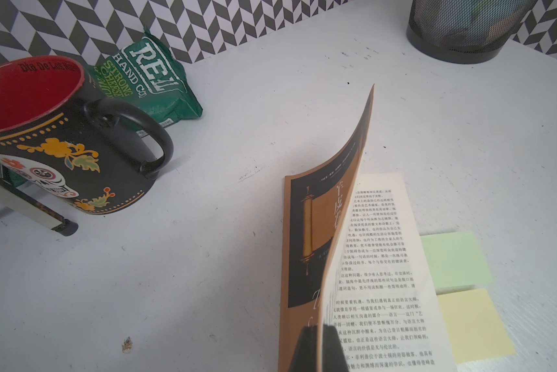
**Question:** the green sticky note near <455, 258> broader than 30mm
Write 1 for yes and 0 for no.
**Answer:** 1

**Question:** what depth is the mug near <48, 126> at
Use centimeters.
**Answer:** approximately 18.4cm

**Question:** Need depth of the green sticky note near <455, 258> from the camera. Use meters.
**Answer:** approximately 0.230m

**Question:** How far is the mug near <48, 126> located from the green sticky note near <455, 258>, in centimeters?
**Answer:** approximately 39.7cm

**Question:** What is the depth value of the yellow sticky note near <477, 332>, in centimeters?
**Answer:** approximately 19.8cm

